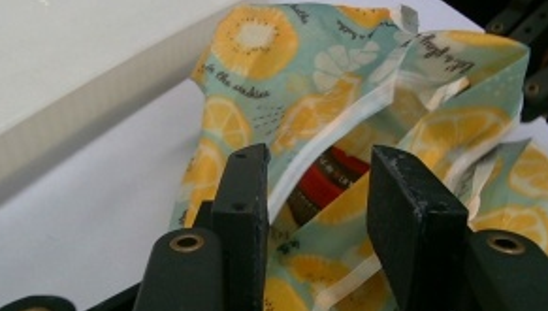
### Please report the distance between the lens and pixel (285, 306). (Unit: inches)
5.9 inches

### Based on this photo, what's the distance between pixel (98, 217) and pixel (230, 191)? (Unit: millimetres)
161 millimetres

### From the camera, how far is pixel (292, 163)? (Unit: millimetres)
156 millimetres

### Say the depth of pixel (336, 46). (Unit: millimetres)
197 millimetres

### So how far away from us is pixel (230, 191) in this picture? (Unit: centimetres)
8.5 centimetres

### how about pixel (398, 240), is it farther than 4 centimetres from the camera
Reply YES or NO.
YES

